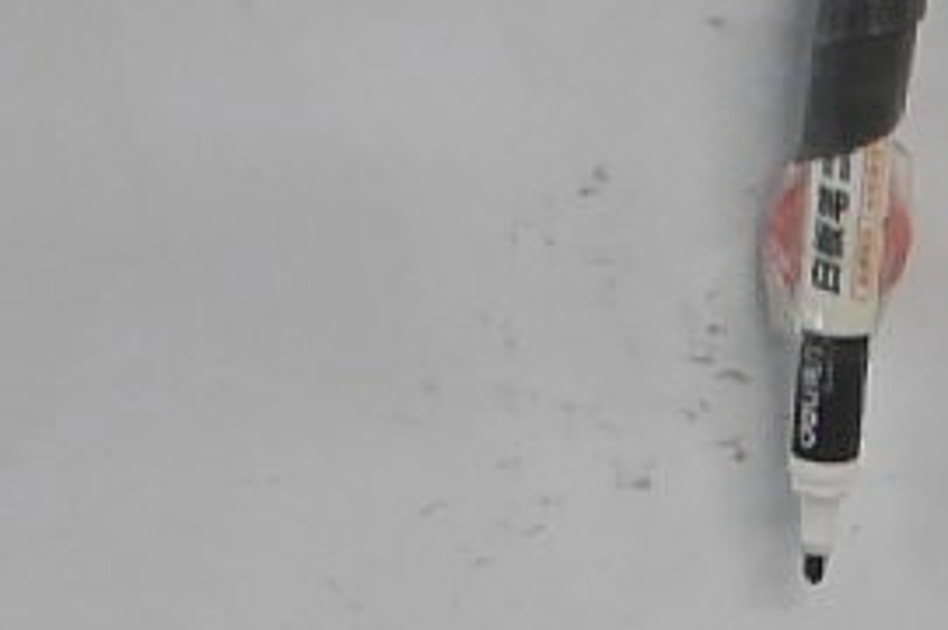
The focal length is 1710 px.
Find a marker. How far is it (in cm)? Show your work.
Position in the image: (841, 222)
Endpoints: (766, 224), (904, 249)
Span in the image = sqrt((904 - 766)^2 + (249 - 224)^2) = 140 px
Actual span: about 2.8 cm
Distance from the camera = focal length * actual span / span in the image = 1710 * 2.8 / 140 = 34.2 cm
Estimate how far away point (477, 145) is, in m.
0.351
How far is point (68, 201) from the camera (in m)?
0.358
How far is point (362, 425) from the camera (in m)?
0.376
